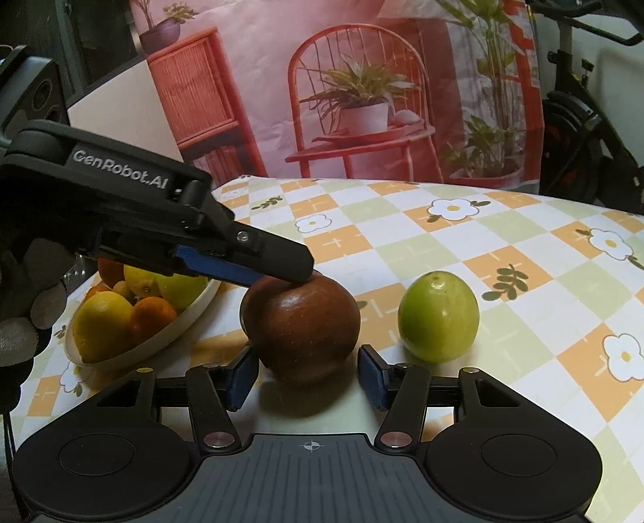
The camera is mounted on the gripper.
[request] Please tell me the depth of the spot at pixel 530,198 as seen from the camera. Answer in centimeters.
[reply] I'd say 26.9 centimeters.
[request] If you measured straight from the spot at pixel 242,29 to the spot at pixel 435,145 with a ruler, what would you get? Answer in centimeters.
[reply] Close to 65.0 centimeters.
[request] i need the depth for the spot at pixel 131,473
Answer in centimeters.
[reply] Roughly 4.0 centimeters.
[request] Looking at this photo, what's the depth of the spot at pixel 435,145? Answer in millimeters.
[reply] Somewhere near 794 millimeters.
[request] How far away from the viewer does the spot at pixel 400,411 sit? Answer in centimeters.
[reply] 6.8 centimeters or so.
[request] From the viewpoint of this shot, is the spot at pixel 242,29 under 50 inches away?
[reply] yep
